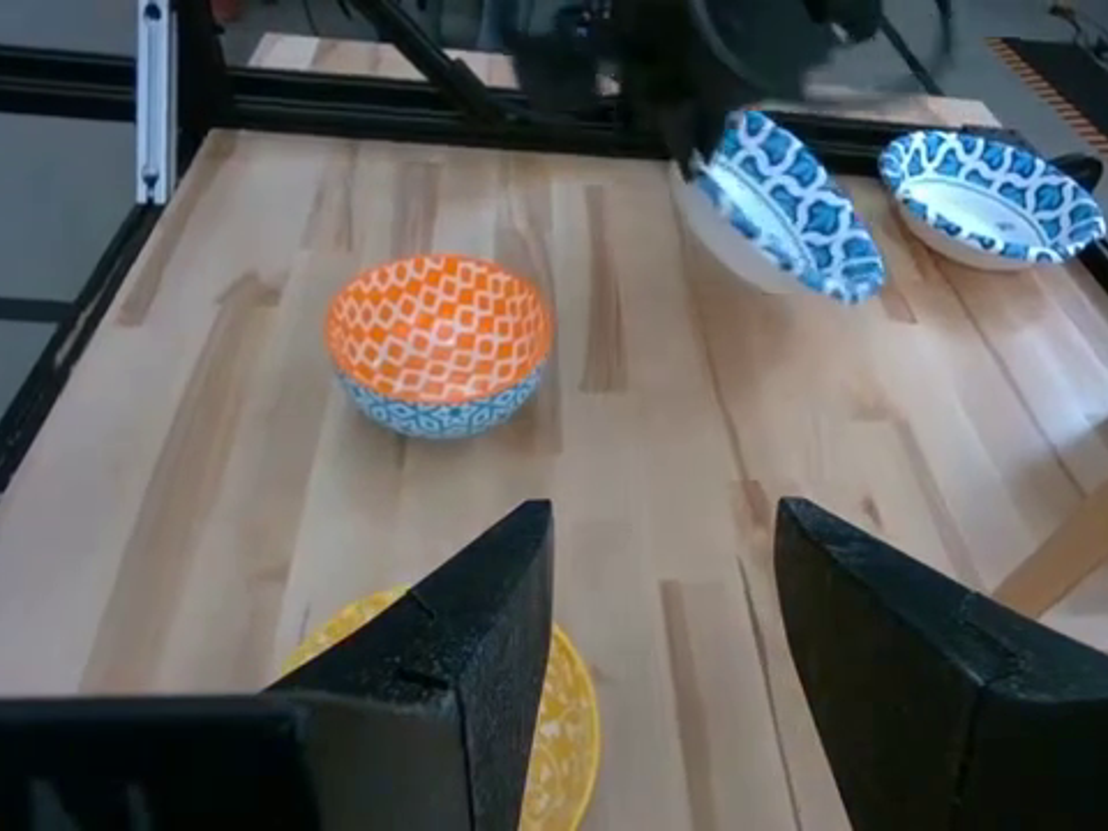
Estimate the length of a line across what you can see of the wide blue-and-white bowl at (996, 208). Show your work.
Actual size ≈ 17.7 cm
Opposite edges: (880, 164), (1090, 243)
Size in the image = √((1090 − 880)² + (243 − 164)²) = 224 px
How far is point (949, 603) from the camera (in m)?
0.071
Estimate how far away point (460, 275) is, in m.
0.449
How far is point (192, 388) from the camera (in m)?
0.423
